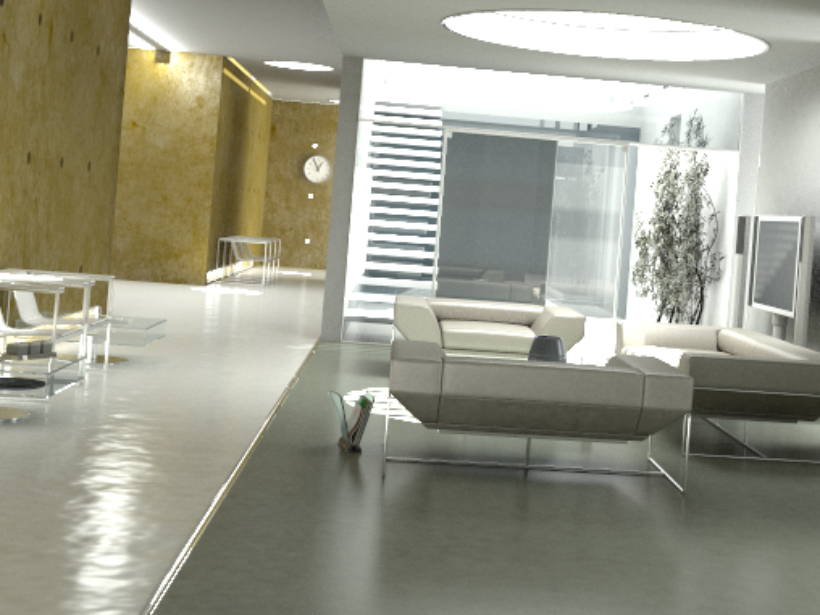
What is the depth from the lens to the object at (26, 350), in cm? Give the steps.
Edges: (2, 358), (56, 357)
Actual span across the view ≈ 29.6 cm
Span in the image = √((56 − 2)² + (358 − 357)²) = 54 px
Focal length ≈ 1430 px
Distance = focal length × actual span ÷ span in the image = 1430 × 29.6 ÷ 54 = 783.9 cm
